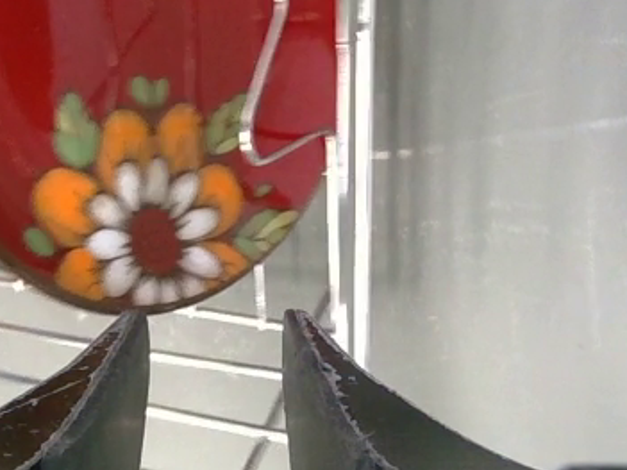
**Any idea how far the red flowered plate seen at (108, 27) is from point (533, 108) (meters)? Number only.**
0.145

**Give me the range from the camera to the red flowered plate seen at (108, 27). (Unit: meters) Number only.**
0.175

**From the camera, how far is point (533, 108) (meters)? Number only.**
0.246

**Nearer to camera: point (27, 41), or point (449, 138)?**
point (27, 41)

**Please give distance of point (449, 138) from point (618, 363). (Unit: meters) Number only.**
0.102

